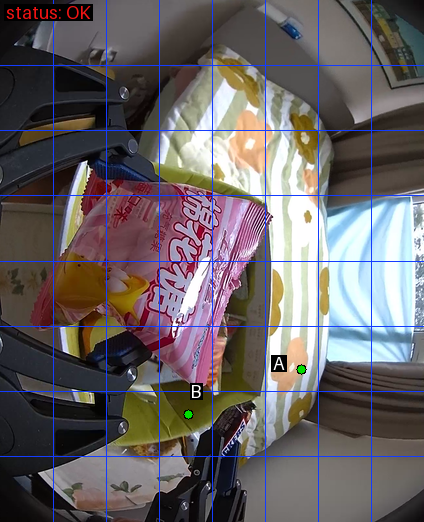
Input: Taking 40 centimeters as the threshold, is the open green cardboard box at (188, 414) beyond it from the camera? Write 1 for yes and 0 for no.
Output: 0
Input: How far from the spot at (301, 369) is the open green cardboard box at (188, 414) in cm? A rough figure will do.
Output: About 87 centimeters.
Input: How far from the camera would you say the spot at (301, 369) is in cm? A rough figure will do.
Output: About 87 centimeters.
